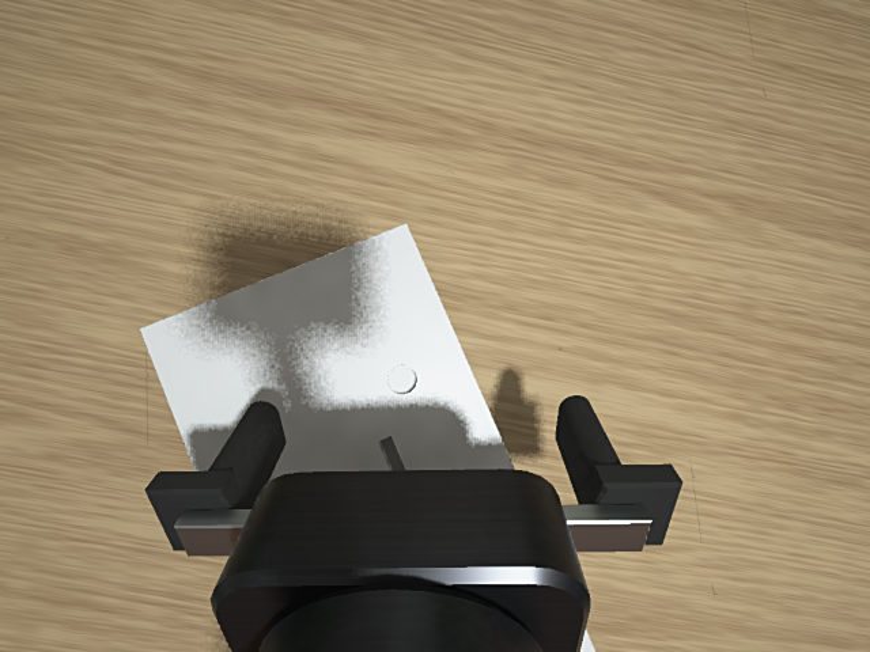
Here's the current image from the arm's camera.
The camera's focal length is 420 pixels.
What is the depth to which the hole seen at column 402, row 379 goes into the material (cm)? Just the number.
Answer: 0.5
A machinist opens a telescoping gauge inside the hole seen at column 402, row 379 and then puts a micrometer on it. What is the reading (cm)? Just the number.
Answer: 1.3
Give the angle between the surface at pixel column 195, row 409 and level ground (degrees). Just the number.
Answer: 0
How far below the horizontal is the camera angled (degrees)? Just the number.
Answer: 82
